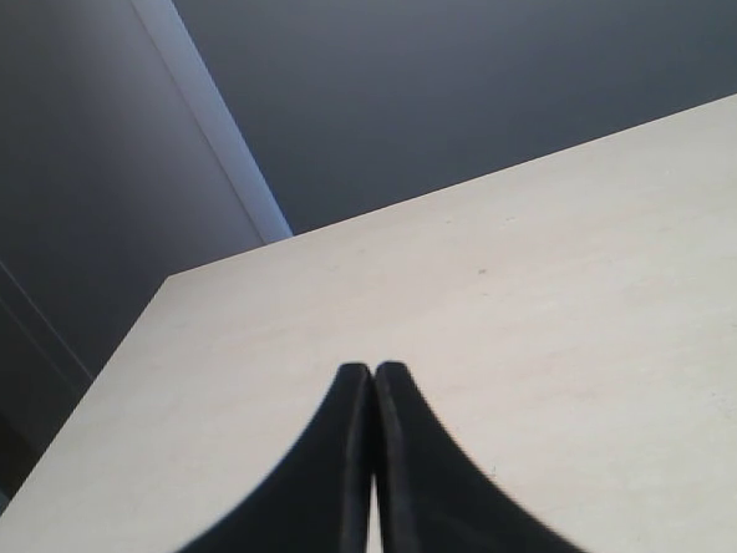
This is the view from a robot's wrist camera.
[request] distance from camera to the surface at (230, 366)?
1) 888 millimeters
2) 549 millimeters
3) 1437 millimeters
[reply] 2
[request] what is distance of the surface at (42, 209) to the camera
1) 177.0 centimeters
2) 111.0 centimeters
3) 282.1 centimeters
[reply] 2
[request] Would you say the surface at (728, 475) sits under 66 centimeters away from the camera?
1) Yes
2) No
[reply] 1
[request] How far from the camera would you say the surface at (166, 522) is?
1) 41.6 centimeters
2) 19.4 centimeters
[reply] 1
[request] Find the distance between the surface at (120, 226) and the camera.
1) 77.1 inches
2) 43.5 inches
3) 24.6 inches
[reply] 2
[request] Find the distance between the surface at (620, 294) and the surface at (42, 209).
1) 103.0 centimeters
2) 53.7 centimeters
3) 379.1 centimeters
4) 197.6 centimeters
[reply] 1
